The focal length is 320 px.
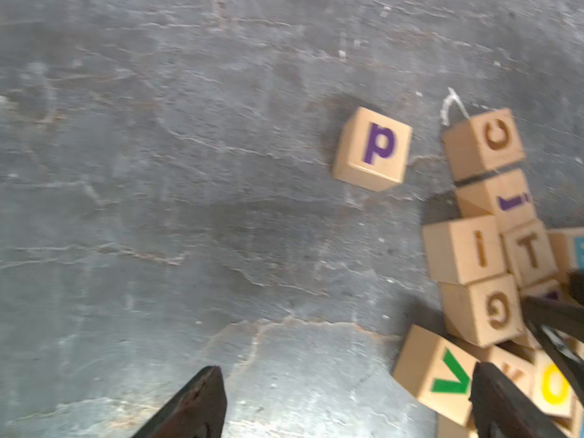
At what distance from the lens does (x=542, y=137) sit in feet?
0.658

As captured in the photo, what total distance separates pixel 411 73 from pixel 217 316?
17.2cm

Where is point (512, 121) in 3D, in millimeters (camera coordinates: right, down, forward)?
(127, -53, 163)

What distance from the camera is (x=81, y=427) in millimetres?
155

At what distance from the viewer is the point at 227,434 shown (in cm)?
16.1

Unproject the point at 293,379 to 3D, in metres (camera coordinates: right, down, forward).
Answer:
(0.002, 0.076, 0.166)

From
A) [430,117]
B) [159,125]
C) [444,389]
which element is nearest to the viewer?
[444,389]

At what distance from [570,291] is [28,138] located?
282 millimetres

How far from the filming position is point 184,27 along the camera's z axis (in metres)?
0.173

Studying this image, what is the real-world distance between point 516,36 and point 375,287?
20.1cm

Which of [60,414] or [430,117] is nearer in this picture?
[60,414]

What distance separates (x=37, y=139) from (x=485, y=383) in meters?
0.195

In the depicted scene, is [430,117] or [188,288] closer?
[188,288]

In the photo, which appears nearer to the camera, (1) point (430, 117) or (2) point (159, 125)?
(2) point (159, 125)

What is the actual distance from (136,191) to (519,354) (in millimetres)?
215

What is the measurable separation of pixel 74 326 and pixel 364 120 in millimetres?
155

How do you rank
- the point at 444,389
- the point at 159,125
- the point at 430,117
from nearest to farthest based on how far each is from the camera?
the point at 444,389, the point at 159,125, the point at 430,117

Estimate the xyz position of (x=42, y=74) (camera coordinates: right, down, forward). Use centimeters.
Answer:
(-11.0, -6.2, 16.3)

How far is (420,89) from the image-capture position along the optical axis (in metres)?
0.189

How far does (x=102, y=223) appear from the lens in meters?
0.162

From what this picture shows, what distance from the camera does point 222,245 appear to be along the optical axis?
167 millimetres

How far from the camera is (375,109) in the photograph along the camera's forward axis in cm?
18.4

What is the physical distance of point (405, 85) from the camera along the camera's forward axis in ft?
0.617
